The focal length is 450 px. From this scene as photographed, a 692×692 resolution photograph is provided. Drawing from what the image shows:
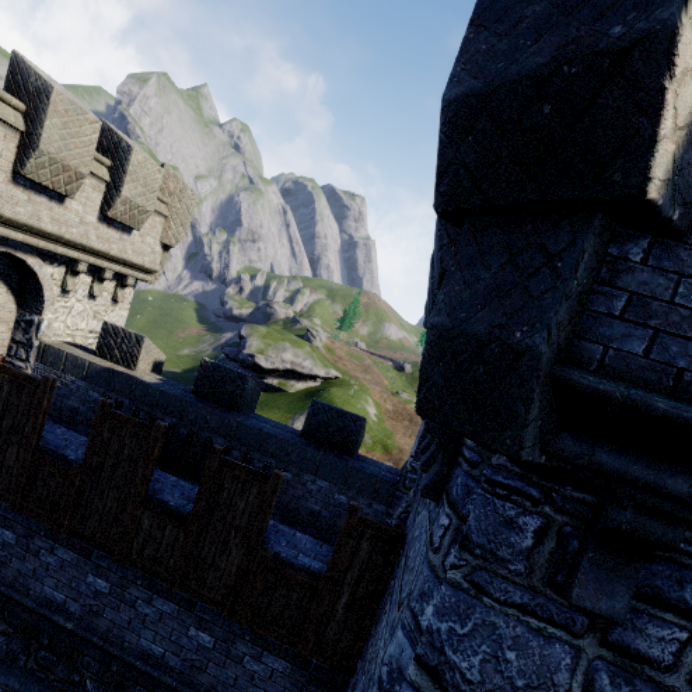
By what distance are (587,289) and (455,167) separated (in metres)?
1.16

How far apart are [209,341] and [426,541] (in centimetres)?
7787

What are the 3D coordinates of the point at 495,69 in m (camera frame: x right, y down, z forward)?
(0.84, -1.57, 2.80)

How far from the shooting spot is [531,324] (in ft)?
8.31

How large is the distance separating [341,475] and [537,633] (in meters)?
6.89

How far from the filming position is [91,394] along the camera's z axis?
10.7 meters

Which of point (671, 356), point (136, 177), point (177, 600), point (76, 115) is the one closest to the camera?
point (671, 356)

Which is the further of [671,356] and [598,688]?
[598,688]

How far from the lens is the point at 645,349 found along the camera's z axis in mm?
2502

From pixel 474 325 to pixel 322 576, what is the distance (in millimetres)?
4734

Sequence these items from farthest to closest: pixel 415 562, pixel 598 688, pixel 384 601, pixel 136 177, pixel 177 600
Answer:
pixel 136 177 → pixel 177 600 → pixel 384 601 → pixel 415 562 → pixel 598 688

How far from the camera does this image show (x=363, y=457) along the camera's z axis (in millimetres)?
10673

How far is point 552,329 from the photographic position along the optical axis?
8.05ft

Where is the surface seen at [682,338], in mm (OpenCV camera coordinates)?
(1739, -24, 2478)

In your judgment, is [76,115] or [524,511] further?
[76,115]

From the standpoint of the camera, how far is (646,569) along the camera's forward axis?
2.88 m

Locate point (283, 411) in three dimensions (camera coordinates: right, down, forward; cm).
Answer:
(-678, 715, 4724)

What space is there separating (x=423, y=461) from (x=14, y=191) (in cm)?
975

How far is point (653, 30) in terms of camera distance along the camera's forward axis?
213 cm

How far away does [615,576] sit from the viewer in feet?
9.12

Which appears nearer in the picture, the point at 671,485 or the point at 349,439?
the point at 671,485

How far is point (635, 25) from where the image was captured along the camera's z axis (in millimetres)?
2184

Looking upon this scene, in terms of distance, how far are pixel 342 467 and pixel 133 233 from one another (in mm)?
9003
